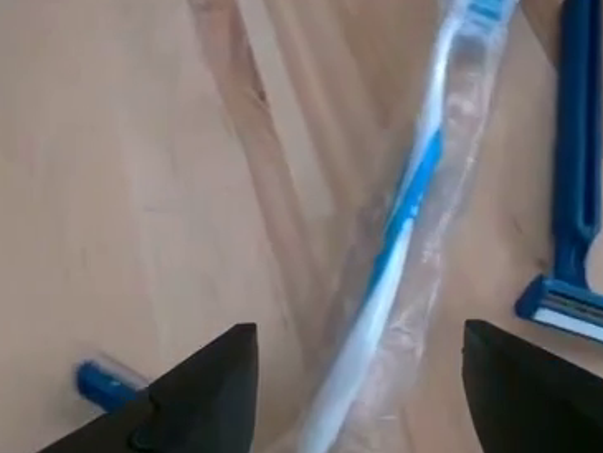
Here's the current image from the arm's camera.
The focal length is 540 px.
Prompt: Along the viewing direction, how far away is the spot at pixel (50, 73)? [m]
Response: 0.167 m

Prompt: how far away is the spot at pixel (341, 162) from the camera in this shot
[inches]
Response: 6.0 in

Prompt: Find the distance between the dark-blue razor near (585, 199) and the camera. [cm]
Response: 14.1 cm

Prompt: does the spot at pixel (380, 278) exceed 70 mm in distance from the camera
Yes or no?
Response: Yes

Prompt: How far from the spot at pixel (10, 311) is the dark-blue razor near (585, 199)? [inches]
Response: 6.0 in

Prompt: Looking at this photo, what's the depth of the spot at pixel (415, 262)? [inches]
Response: 5.5 in

